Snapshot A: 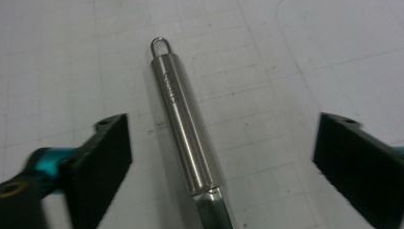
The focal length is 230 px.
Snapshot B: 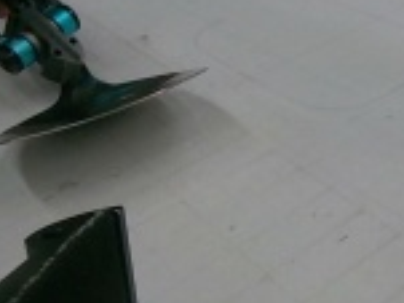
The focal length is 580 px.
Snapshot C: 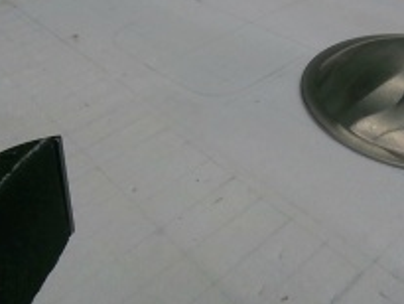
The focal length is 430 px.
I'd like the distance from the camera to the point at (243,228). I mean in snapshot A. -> The distance from the camera to the point at (243,228) comes out to 13.8 cm.
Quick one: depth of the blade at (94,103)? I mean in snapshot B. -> From where the picture was taken, the blade at (94,103) is about 29.8 cm away.
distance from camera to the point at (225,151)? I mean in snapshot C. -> The estimated depth of the point at (225,151) from the camera is 23.9 cm.
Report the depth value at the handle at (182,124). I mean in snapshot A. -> From where the picture was taken, the handle at (182,124) is about 14.6 cm away.
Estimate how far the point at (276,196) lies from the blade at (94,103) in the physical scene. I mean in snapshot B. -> The distance separating the blade at (94,103) and the point at (276,196) is roughly 10.6 cm.
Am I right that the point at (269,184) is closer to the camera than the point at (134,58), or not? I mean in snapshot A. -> Yes
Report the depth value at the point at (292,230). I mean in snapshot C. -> In camera coordinates, the point at (292,230) has a depth of 19.4 cm.
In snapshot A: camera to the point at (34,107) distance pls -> The point at (34,107) is at a depth of 16.6 cm.
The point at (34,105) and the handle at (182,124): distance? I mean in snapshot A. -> distance from the point at (34,105) to the handle at (182,124) is roughly 11.6 cm
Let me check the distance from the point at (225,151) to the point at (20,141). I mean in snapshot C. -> In the real scene, the point at (225,151) and the point at (20,141) are separated by 12.5 cm, point to point.
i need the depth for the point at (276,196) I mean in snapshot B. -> The point at (276,196) appears at a camera distance of 23.9 cm.
